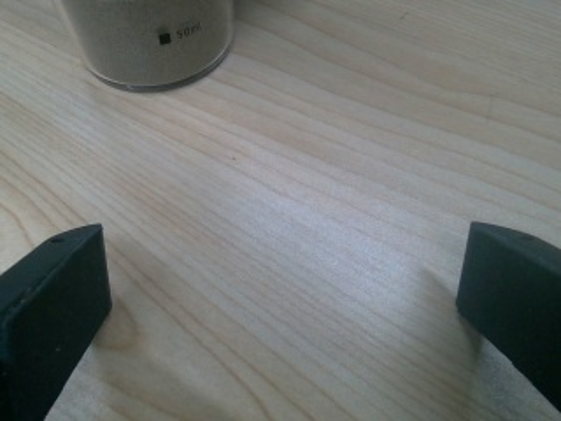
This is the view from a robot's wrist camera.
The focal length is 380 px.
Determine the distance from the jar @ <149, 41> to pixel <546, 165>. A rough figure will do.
16 cm
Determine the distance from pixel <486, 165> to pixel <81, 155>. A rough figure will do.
16 cm
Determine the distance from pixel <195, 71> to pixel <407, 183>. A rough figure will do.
10 cm
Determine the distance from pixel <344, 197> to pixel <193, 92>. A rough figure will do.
8 cm
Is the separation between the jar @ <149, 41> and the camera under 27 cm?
Yep
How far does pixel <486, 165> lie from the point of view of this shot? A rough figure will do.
15 cm
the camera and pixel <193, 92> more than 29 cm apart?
Nope
